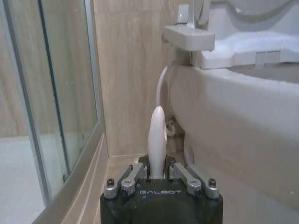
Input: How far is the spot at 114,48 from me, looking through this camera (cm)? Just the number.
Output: 75.6
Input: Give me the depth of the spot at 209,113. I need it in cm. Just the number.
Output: 41.0
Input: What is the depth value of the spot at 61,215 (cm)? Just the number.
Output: 40.9
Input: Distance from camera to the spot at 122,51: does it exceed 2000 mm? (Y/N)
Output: N
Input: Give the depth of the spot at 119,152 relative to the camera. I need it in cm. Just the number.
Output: 82.8
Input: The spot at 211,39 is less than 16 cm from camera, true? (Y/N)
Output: N
